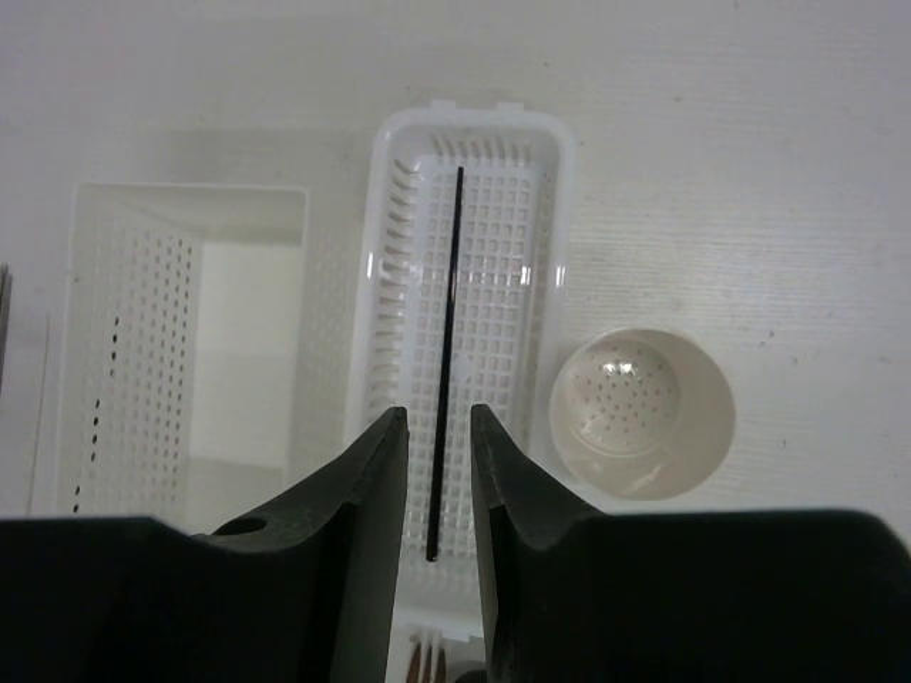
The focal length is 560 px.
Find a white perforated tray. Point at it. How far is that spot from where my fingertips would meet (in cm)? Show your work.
Where the fingertips would meet: at (438, 418), depth ≈ 14.9 cm
White perforated tray: at (514, 152), depth ≈ 31.0 cm
Ahead = object depth − fingertip depth = 31.0 − 14.9 = 16.1 cm
Right of the fingertips ≈ 3.6 cm
Down from the fingertips ≈ -12.5 cm
Straight-line distance = √(ahead² + right² + down²) = √(16.1² + 3.6² + (-12.5)²) = 20.7 cm
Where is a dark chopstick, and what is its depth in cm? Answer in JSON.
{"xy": [460, 178], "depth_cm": 31.9}
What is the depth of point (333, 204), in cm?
34.0
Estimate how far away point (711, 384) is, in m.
0.24
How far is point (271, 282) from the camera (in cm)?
34.5
